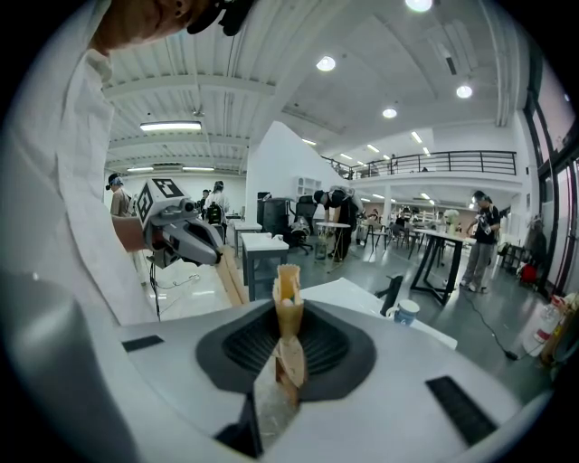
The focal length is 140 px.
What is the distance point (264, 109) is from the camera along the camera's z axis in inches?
68.84

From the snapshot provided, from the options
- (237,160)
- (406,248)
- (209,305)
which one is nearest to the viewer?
(209,305)

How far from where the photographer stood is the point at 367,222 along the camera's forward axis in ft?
10.478

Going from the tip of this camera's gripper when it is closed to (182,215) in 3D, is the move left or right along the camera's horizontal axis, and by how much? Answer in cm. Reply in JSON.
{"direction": "left", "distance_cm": 19.0}

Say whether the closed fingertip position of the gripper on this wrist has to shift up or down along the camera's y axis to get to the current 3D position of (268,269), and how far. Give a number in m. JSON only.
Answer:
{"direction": "down", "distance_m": 0.368}

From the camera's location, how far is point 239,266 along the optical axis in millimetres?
2436

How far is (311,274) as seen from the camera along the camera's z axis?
185.0 cm

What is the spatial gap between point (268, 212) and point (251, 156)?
1.373 m

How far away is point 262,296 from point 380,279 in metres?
1.579

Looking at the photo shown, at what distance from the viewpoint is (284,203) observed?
2.821 metres

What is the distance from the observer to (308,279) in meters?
1.696

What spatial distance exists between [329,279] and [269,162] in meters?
3.222

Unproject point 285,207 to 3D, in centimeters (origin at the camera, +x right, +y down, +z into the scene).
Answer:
(-13.9, -53.5, 284.7)

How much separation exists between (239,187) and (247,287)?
14.197 feet

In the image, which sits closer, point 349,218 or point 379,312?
point 379,312

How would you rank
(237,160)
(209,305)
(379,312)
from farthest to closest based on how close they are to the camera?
(237,160) → (209,305) → (379,312)

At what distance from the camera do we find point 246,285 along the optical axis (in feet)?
6.140

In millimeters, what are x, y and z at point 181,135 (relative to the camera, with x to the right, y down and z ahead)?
(-2605, -2304, 2274)

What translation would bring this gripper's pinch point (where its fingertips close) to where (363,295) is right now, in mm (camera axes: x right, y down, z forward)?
(343, 242, 465)

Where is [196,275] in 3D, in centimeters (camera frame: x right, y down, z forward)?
(-155.9, 69.6, 192.0)

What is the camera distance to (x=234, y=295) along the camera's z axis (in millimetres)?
186

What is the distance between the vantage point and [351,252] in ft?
9.379

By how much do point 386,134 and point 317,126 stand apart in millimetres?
3376

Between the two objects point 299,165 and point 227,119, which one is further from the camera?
point 299,165

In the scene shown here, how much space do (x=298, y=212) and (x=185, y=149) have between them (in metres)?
4.020

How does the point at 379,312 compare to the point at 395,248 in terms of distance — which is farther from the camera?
the point at 395,248

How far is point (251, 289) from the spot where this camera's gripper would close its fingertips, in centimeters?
130.4
